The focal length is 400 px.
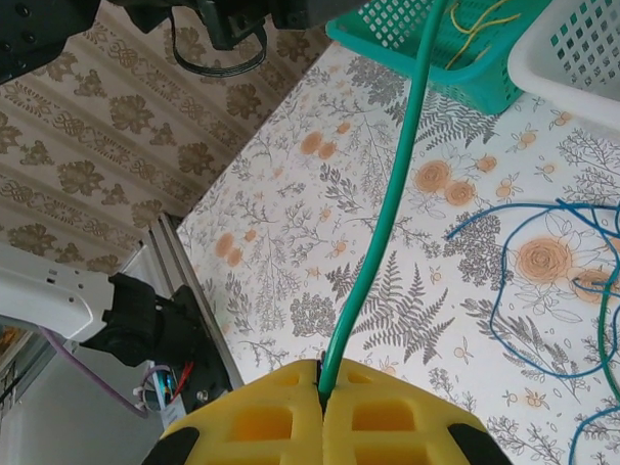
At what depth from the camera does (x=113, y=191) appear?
0.717 metres

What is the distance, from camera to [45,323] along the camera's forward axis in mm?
403

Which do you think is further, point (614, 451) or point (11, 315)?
point (11, 315)

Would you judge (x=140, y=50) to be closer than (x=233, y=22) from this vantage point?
No

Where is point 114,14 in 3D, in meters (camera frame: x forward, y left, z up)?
(0.582, 0.288, 0.320)

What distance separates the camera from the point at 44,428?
709 mm

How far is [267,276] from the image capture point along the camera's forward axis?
1.719ft

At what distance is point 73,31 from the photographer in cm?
20.4

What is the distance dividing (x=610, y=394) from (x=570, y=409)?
27mm

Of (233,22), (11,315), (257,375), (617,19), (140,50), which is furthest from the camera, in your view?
(140,50)

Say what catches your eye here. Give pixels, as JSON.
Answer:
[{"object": "blue strands", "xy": [519, 279]}, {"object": "green cable", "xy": [391, 197]}]

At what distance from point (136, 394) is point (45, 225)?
1.125 feet

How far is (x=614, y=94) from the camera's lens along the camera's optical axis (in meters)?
0.345

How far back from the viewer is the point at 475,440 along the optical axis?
59 millimetres

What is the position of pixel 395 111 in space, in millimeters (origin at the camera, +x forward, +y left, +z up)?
(509, -110, 155)

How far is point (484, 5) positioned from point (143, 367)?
0.685 m

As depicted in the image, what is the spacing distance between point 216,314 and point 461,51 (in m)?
0.462

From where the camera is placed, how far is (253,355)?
18.89 inches
